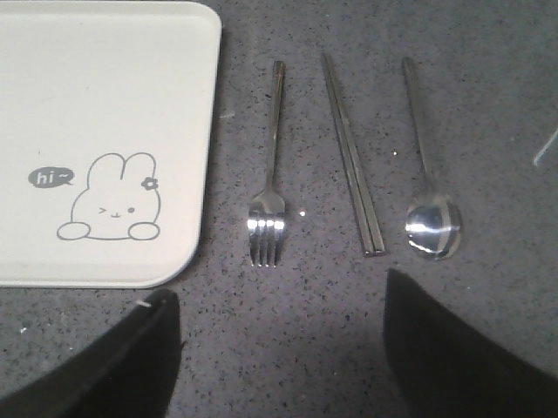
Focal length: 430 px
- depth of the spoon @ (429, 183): 30.9 cm
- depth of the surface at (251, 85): 35.7 cm
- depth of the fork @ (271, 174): 31.2 cm
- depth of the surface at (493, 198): 30.2 cm
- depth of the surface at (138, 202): 30.0 cm
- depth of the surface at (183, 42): 38.0 cm
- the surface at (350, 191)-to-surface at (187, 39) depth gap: 7.8 cm
